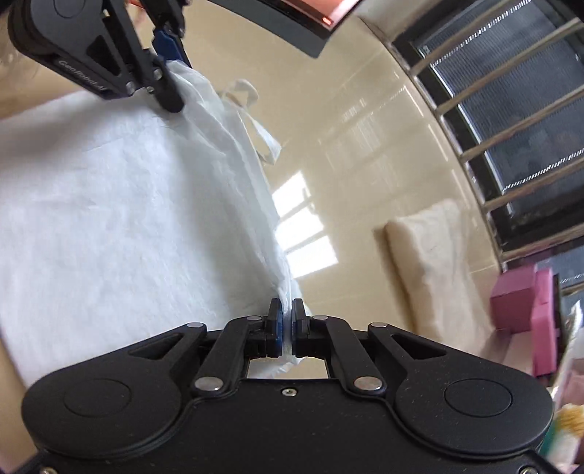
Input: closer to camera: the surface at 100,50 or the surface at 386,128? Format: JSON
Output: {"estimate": "surface at 100,50"}
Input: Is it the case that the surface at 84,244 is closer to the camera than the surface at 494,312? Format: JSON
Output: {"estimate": true}
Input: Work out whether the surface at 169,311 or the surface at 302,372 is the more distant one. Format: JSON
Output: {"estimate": "surface at 302,372"}
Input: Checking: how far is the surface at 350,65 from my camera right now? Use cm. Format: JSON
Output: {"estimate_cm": 38.0}
